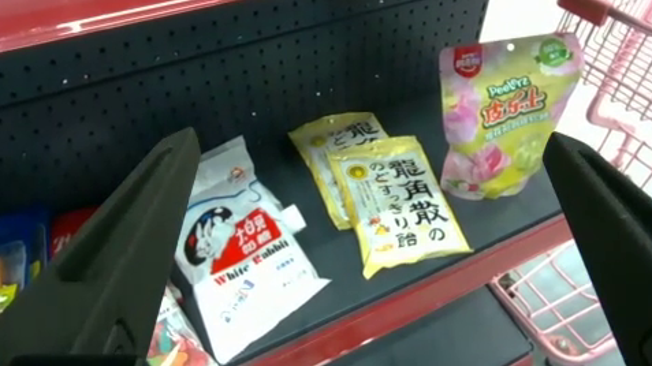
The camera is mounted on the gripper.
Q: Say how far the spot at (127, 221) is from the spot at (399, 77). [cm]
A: 63.5 cm
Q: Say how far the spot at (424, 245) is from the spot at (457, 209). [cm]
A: 8.5 cm
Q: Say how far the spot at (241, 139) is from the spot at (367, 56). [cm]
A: 21.4 cm
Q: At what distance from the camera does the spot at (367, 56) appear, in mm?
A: 637 mm
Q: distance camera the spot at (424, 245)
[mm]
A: 522 mm
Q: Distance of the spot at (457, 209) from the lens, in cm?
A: 57.4 cm
